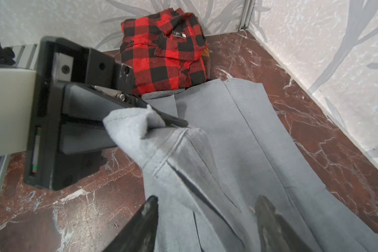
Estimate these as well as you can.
Input: Which of the gray shirt at (241,141) and the red-and-black plaid shirt at (163,53) has the smaller distance to the fingertips?
Output: the gray shirt
